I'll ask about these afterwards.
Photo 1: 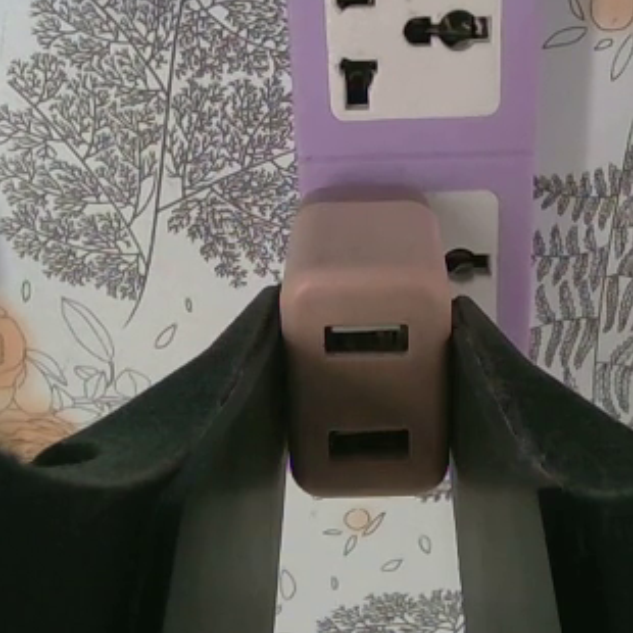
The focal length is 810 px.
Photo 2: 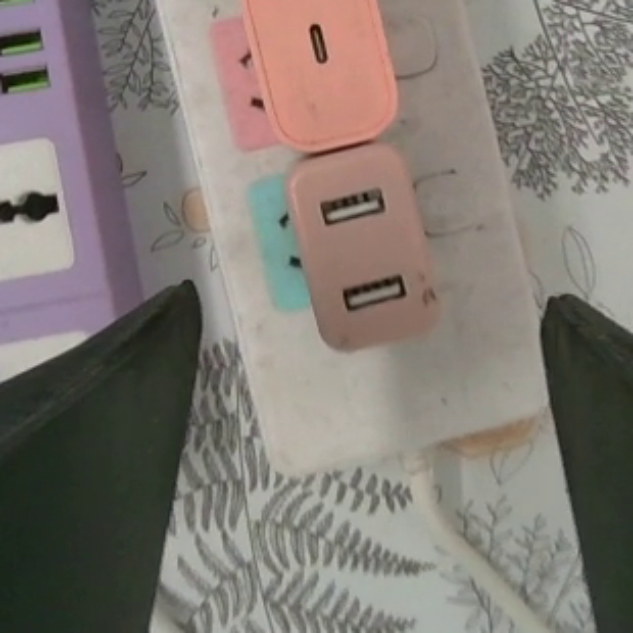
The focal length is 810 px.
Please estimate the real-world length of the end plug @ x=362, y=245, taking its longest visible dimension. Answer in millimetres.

41

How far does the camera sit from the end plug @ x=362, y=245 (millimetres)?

168

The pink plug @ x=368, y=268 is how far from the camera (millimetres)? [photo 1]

124

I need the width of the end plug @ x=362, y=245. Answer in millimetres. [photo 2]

26

